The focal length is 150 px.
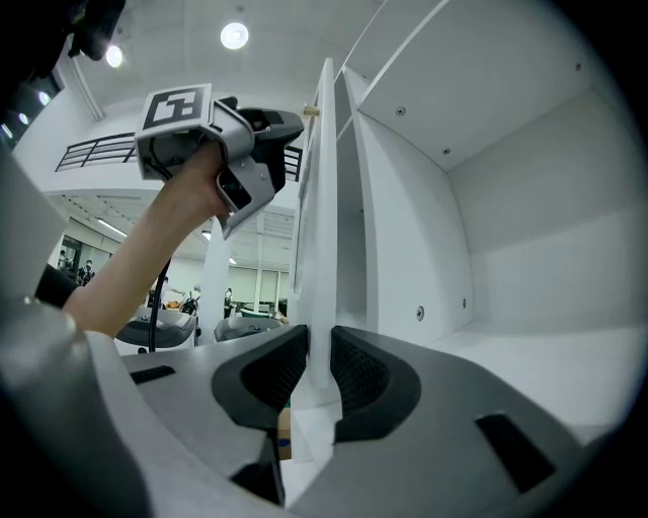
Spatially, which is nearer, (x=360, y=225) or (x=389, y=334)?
(x=389, y=334)

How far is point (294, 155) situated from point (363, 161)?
2710 millimetres

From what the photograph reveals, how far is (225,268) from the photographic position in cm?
151.7

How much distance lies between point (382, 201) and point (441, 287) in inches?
5.15

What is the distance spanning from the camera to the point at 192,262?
13.352ft

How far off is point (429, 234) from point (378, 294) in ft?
0.387

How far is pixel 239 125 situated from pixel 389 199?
156 mm

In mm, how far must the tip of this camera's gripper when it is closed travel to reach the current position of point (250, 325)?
995

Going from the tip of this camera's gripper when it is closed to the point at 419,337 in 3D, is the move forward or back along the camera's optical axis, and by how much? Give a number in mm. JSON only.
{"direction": "forward", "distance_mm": 30}

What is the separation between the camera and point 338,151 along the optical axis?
0.836 ft

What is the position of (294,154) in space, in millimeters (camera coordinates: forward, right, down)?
(2301, -446, -1704)

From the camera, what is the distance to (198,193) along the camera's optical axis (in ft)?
0.362

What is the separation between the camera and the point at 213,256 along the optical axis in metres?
1.443

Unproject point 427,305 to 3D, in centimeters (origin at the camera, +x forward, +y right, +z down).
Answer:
(14.2, 11.5, 5.4)

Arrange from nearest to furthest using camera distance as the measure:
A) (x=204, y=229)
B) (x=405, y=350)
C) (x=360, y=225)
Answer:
(x=405, y=350) < (x=360, y=225) < (x=204, y=229)

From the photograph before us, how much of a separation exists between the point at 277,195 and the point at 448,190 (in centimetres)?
190.4

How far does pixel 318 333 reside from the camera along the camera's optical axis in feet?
0.334

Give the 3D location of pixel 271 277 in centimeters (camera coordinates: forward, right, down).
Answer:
(563.5, -184.8, 85.6)

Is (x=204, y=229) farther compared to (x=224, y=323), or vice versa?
(x=204, y=229)

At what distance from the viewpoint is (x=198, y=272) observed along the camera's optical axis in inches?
161.26

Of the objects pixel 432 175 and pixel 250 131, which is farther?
pixel 432 175

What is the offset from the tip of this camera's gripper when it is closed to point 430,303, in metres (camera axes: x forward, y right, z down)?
(0.038, 0.128, 0.000)

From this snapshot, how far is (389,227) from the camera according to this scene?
0.446 feet

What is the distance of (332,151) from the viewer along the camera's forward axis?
0.418 feet

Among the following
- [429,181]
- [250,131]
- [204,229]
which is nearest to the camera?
[250,131]

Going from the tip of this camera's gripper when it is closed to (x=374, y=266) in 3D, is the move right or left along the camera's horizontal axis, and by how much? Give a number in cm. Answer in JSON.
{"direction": "right", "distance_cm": 5.1}

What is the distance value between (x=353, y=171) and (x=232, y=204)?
0.908ft
